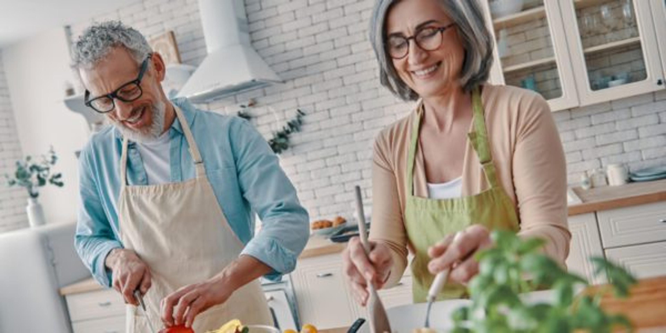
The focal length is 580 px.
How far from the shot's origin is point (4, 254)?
3.77 m

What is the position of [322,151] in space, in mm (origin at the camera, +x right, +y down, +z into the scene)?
(-71, -98, 3877)

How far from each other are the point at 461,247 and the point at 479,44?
2.20ft

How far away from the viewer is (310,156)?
3.90 m

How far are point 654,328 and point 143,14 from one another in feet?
13.1

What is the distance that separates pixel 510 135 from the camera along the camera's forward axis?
135 cm

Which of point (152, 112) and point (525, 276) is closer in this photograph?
point (525, 276)

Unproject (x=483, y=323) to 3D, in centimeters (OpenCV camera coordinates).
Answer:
(11, 12, 43)

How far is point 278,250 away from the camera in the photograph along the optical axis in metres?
1.50

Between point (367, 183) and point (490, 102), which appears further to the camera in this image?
point (367, 183)

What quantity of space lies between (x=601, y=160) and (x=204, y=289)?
2.77 metres

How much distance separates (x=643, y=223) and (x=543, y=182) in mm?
1758

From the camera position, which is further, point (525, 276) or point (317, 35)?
point (317, 35)

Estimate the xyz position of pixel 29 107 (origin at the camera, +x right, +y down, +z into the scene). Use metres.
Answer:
(-2.36, -0.46, 4.53)

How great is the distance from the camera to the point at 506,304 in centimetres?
43

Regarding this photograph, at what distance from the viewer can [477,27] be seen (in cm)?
141

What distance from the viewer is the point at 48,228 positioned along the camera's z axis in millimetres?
3797

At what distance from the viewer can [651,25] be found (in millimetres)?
2936

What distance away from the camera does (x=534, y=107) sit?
4.36 ft

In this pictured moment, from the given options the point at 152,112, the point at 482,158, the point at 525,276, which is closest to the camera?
the point at 525,276

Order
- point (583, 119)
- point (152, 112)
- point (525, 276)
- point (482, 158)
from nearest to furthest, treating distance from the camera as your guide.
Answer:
point (525, 276) → point (482, 158) → point (152, 112) → point (583, 119)

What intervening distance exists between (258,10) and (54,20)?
1556 millimetres

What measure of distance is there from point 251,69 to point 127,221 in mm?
1917
